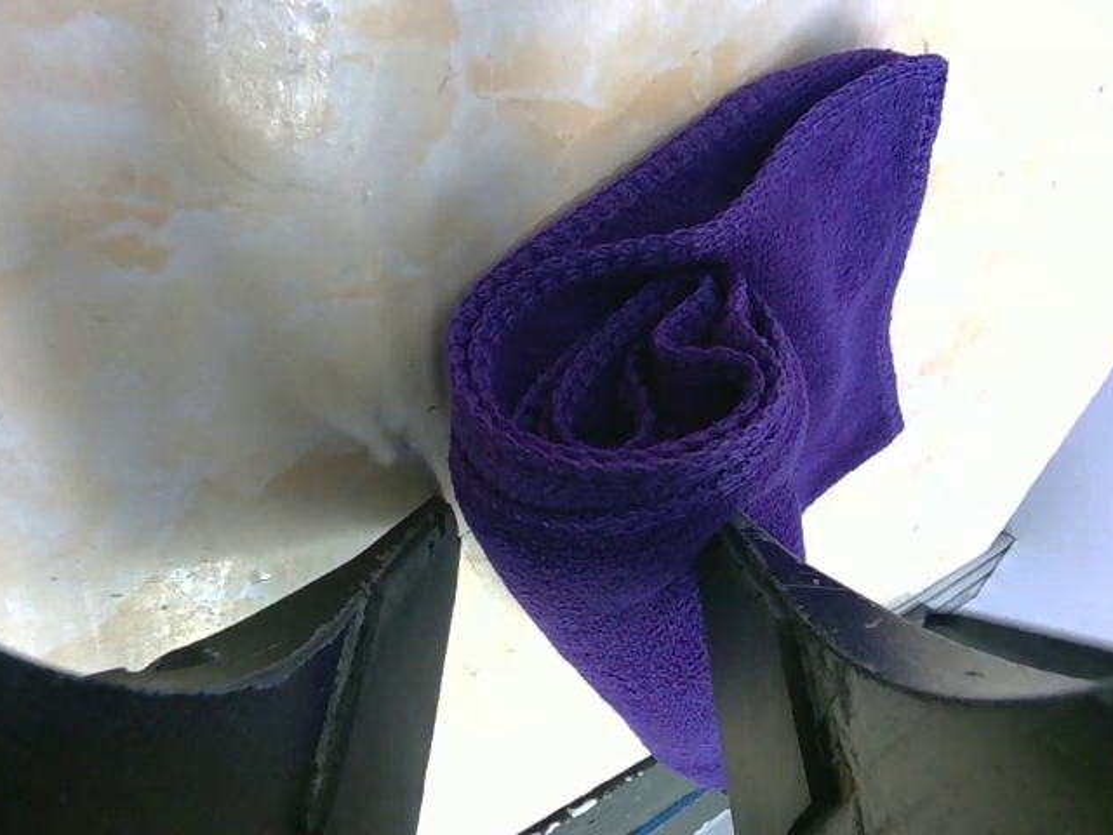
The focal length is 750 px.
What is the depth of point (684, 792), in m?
0.39
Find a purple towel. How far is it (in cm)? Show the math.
Pixel: (675, 387)
Endpoints: (547, 635), (836, 55)
Size in the image = sqrt((836 - 547)^2 + (635 - 55)^2) = 648 px
Real size: about 12.4 cm
Depth = focal length * real size / size in the image = 750 * 12.4 / 648 = 14.4 cm
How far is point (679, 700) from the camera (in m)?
0.17
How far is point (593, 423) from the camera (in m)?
0.13
